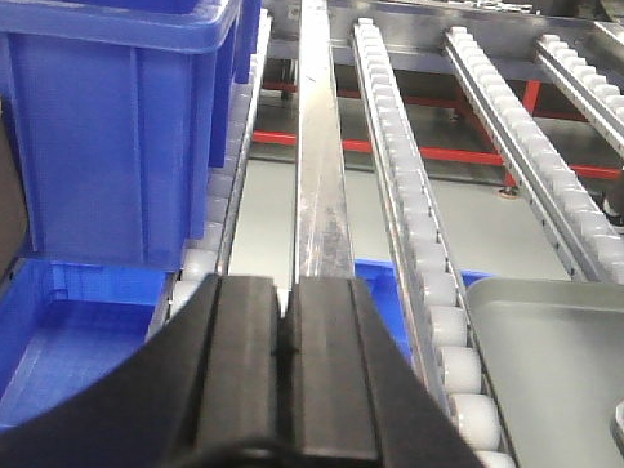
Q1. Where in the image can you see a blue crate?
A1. (x=119, y=96)

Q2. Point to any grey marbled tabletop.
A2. no grey marbled tabletop visible

